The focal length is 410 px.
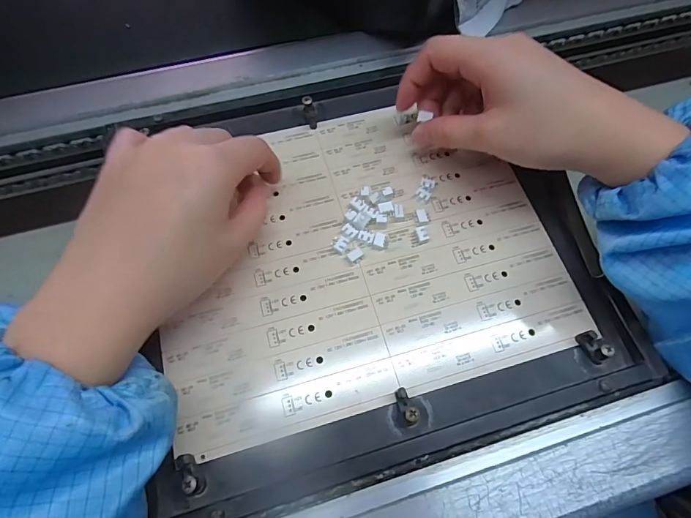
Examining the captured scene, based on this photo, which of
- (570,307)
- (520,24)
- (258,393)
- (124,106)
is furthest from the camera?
(520,24)

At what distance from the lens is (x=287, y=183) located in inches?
11.56

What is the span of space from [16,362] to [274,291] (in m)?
0.135

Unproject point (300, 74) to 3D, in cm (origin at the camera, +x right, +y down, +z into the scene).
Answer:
(-3.6, -14.8, 32.9)

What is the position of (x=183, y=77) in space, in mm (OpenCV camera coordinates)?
(-126, -141, 320)

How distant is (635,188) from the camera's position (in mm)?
210

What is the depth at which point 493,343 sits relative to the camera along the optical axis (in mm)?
253

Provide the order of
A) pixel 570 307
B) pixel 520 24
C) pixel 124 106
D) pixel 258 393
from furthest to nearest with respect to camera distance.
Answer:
pixel 520 24, pixel 124 106, pixel 570 307, pixel 258 393

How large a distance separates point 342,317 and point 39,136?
0.265 m

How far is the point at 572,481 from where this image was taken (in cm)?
21.4

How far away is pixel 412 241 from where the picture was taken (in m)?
0.278

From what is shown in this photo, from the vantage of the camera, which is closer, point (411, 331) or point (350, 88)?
point (411, 331)

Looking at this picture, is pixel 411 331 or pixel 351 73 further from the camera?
pixel 351 73

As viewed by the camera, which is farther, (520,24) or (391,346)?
(520,24)

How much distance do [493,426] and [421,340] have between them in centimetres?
6.1

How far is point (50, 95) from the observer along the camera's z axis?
1.041ft

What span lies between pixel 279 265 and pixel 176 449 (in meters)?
0.120

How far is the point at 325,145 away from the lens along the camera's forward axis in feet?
1.011

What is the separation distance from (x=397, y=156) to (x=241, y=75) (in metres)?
0.141

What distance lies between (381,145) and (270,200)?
0.094 meters

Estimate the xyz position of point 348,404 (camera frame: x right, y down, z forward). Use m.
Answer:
(0.001, 0.084, 0.237)

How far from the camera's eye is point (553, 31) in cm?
35.7

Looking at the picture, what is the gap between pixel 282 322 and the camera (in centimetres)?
25.4
